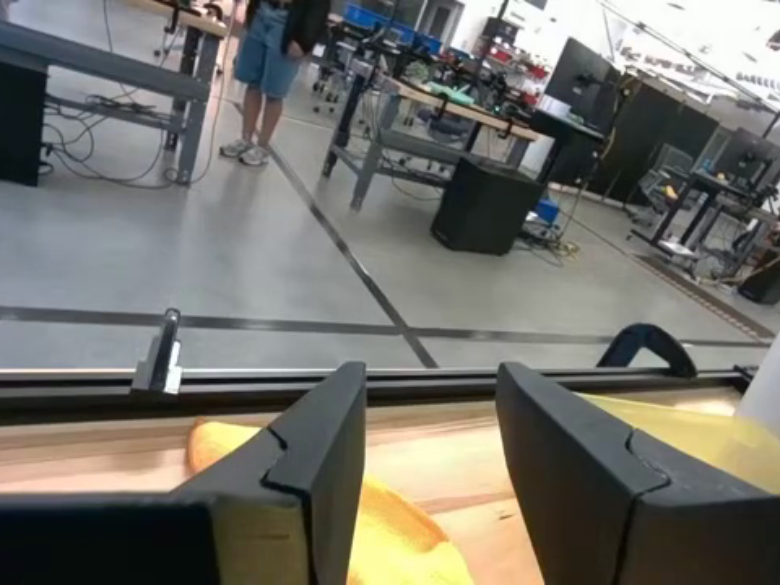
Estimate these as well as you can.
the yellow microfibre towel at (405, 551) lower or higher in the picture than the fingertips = lower
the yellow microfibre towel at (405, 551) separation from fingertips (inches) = 8
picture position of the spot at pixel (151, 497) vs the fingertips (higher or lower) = lower
